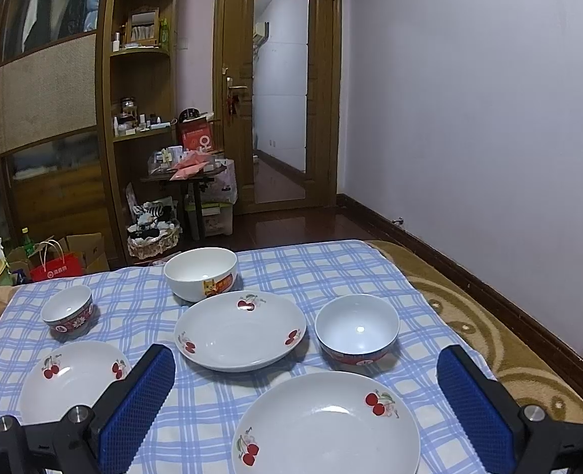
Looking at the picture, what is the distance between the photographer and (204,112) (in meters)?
1.90

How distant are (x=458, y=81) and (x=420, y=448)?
4.750 ft

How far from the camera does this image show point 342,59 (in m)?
2.06

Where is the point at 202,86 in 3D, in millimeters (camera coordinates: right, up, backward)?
(-596, 1000, -1835)

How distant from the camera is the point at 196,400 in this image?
33.1 centimetres

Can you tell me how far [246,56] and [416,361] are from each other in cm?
210.6

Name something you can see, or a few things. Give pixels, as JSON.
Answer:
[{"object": "deep plain white bowl", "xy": [201, 273]}]

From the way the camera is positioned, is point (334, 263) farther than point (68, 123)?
No

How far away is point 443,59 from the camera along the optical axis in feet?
3.93

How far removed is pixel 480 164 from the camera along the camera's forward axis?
1.14 m

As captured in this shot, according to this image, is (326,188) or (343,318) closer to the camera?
(343,318)

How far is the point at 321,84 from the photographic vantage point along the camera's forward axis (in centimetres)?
208.3

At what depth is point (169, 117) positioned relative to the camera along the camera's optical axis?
156.0 cm

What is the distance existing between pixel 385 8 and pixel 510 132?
3.899 ft

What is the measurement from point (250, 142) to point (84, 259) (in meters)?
1.37

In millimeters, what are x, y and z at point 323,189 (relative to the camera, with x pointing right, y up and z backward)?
(251, 377, -2417)

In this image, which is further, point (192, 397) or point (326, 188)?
point (326, 188)

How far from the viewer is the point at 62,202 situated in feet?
4.40
